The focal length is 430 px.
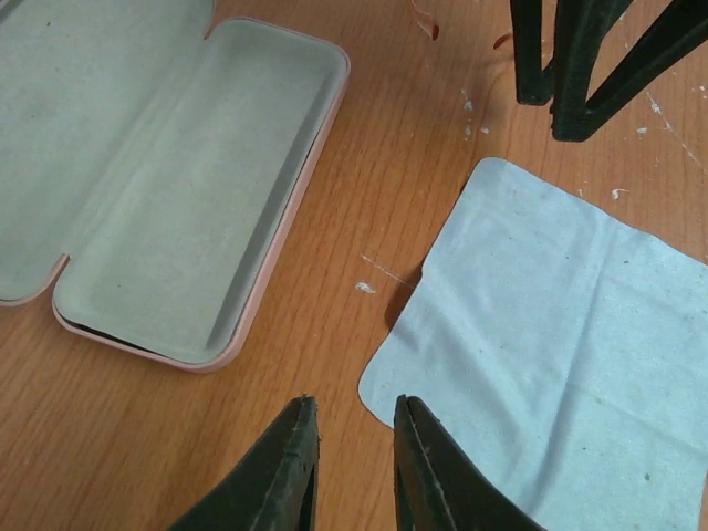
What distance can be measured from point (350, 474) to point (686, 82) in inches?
11.06

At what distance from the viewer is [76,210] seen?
16.9 cm

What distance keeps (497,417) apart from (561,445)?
2.6 centimetres

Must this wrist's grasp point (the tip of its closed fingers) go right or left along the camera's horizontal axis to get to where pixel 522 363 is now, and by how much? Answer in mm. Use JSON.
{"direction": "right", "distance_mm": 68}

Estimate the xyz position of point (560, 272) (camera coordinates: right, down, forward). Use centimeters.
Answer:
(9.4, 0.3, 19.2)

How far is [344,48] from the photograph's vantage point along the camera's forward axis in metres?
0.231

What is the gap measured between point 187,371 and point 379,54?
0.185 meters

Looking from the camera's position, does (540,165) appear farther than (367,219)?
Yes

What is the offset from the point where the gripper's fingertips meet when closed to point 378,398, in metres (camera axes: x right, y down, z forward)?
(0.009, 0.015, 0.069)

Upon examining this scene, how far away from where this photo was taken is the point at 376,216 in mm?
194

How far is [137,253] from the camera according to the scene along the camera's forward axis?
17.4cm

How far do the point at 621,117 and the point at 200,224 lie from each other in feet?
0.735

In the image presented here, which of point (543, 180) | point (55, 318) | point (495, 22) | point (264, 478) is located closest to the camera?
point (264, 478)

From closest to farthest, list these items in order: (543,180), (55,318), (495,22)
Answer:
(55,318), (543,180), (495,22)

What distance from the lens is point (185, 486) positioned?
147 millimetres

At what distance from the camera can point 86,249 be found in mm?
165

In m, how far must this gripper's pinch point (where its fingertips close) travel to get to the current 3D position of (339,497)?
0.072

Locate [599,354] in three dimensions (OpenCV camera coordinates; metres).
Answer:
(0.104, 0.037, 0.179)

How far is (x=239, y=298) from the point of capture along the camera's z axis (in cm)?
16.6

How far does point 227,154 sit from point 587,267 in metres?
0.171

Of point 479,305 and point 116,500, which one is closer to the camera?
point 116,500

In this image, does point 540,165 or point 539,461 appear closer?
point 539,461

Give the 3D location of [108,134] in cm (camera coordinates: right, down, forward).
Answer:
(-10.1, -5.6, 18.0)

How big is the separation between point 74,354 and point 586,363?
201 mm

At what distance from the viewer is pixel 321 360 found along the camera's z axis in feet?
0.550

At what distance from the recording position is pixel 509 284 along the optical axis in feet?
0.615

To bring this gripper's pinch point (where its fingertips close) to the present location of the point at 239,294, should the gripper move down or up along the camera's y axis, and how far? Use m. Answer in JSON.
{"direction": "up", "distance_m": 0.024}
